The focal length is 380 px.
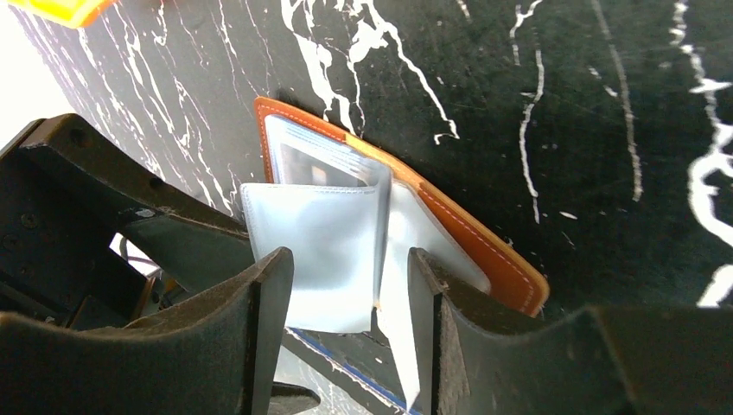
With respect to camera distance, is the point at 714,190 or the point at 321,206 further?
the point at 321,206

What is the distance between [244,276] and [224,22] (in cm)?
13.8

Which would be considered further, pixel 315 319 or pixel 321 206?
pixel 315 319

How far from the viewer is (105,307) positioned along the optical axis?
0.508 ft

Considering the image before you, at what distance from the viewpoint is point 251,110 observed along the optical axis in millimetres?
209

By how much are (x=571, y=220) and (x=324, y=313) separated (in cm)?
12.1

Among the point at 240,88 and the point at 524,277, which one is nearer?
the point at 524,277

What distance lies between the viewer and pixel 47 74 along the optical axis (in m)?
0.53

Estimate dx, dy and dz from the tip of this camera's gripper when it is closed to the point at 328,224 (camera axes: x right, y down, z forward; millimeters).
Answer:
(-8, -12, 6)

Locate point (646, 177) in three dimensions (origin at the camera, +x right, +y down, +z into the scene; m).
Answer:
(0.072, -0.009, 0.096)

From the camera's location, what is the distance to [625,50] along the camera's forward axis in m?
0.09

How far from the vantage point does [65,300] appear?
13.6 centimetres

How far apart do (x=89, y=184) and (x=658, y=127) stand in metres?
0.19

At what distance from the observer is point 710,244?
0.10 m

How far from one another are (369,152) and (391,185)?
0.056ft

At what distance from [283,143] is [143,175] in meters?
0.06

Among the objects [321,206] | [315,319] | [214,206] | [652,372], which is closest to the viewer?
[652,372]

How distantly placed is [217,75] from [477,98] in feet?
0.53

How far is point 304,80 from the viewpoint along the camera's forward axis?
0.545 ft

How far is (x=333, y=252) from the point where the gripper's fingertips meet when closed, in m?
0.02

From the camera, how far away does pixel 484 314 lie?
8.0 cm

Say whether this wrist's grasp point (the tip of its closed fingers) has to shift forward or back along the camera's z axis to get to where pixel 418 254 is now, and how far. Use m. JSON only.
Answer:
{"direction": "back", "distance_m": 0.018}

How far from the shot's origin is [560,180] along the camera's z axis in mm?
112

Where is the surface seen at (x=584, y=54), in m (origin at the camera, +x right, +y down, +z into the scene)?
(0.054, -0.038, 0.091)

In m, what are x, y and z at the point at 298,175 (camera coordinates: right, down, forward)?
(-0.034, -0.017, 0.185)

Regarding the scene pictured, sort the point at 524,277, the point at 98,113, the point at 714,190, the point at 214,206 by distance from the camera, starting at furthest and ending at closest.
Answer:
the point at 98,113
the point at 214,206
the point at 524,277
the point at 714,190

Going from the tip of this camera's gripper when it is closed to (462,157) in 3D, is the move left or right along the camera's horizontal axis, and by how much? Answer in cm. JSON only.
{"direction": "right", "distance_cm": 4.1}
